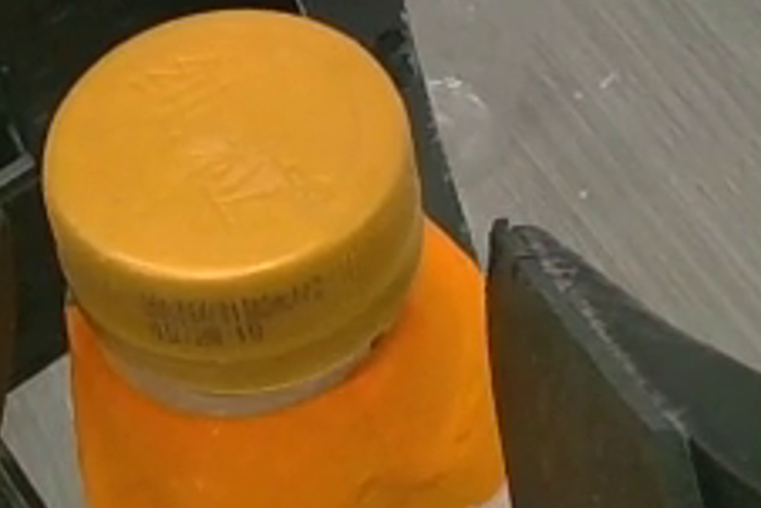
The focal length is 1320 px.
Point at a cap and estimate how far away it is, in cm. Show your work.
Pixel: (237, 216)
Endpoints: (204, 14), (262, 390)
Size in pixels = √((262 − 204)² + (390 − 14)²) = 380 px
True size ≈ 3.8 cm
Depth = focal length × true size ÷ size in pixels = 1320 × 3.8 ÷ 380 = 13.2 cm
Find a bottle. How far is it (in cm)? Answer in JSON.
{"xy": [287, 449], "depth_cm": 13.8}
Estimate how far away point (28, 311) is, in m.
0.219
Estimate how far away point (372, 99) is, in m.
0.128
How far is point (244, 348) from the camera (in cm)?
12.4
